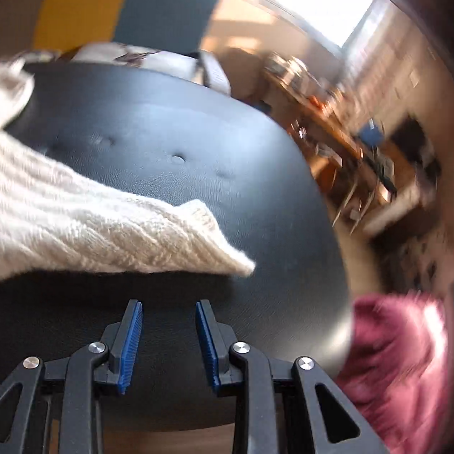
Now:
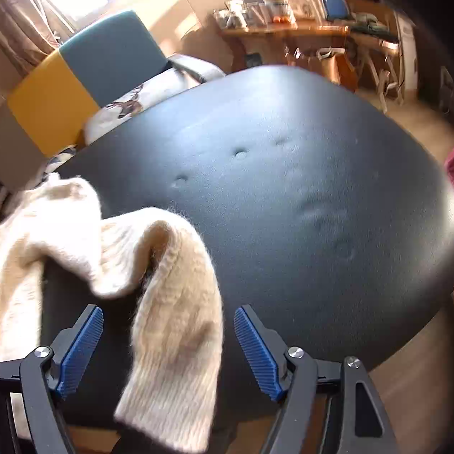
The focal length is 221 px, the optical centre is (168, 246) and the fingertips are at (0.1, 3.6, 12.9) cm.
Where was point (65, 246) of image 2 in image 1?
out of view
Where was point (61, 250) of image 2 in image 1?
out of view
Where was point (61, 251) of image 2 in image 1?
out of view
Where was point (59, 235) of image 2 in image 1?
out of view
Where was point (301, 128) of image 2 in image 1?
[251, 179]
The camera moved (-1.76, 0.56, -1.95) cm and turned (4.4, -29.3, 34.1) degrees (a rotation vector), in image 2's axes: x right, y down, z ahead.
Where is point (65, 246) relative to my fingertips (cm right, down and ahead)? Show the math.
Same point in image 1: out of view, so can't triangulate
Depth ≈ 24.9 cm
Right of the camera ≈ -12.5 cm
Down from the camera ≈ 0.0 cm
Offset = (right, down, depth) − fingertips = (-12.5, 0.0, 24.9) − (0.1, 3.6, 12.9) = (-12.6, -3.6, 12.0) cm
Between the fingers? no
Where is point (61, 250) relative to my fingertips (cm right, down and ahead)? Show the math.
Same point in image 1: out of view, so can't triangulate
Depth ≈ 24.7 cm
Right of the camera ≈ -13.0 cm
Down from the camera ≈ 0.6 cm
Offset = (right, down, depth) − fingertips = (-13.0, 0.6, 24.7) − (0.1, 3.6, 12.9) = (-13.1, -3.0, 11.8) cm
Between the fingers? no
